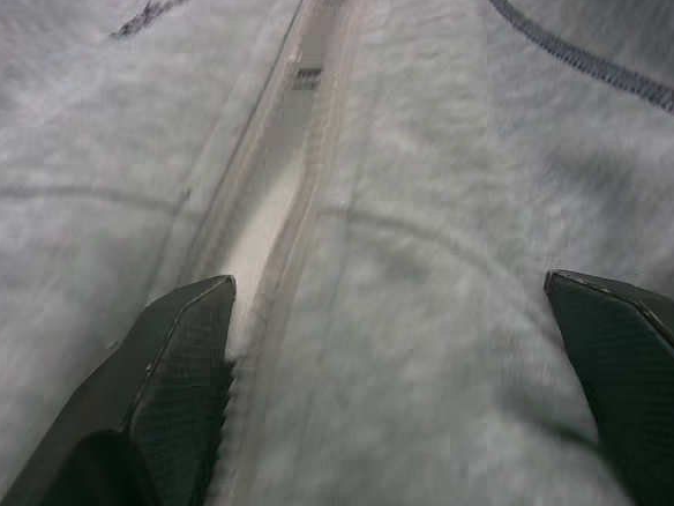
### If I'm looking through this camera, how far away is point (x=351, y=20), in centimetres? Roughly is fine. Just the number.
13

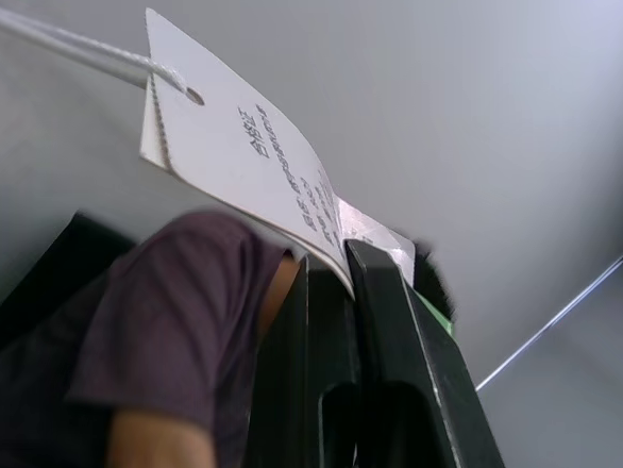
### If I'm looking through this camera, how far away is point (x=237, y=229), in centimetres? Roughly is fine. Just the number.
59

